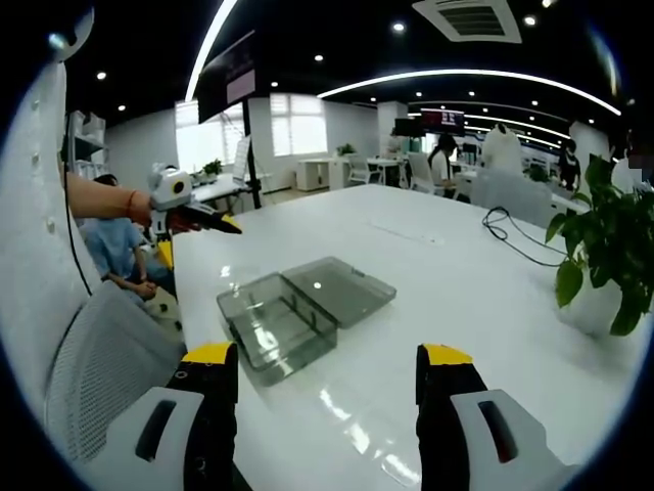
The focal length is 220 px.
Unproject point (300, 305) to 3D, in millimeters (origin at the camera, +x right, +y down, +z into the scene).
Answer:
(-40, 82, 316)

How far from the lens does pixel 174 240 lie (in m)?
0.668

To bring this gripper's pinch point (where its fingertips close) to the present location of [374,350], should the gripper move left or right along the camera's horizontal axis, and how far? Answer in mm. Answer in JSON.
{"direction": "right", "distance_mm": 57}

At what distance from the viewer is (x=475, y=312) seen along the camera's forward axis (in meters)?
0.286

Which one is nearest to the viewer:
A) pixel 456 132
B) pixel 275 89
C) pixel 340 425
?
pixel 340 425

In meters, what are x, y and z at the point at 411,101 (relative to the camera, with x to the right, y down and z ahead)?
(2.439, -4.340, 4.893)

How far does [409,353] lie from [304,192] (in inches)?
192.69

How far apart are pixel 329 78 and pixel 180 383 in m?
5.759

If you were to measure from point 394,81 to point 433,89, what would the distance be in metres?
1.046

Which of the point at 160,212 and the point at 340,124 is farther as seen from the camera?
the point at 340,124

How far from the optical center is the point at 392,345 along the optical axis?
0.260 metres

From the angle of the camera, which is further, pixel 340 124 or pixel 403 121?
pixel 340 124

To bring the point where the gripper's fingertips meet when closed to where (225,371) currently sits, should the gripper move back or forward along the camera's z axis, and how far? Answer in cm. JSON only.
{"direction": "back", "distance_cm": 2.0}

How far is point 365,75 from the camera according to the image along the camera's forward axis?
142.81 inches

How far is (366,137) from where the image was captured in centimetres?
614.4

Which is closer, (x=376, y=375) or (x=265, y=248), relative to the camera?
(x=376, y=375)

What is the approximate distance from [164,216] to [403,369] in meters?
0.422

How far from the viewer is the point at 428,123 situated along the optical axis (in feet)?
7.094

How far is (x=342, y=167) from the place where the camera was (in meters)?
3.760

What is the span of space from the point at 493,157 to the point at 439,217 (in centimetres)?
170.1

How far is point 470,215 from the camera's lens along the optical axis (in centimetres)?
74.0

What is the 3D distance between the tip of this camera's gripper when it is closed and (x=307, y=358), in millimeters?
128

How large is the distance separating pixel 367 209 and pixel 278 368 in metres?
0.718

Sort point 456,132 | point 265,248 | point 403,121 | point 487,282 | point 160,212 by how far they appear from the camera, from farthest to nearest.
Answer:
point 403,121
point 456,132
point 265,248
point 487,282
point 160,212

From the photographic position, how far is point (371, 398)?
0.635ft

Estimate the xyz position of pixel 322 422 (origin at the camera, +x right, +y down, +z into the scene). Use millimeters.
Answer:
(-6, 177, 170)

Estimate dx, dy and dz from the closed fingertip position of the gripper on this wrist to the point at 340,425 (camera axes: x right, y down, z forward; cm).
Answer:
(0.9, 11.5, 4.1)
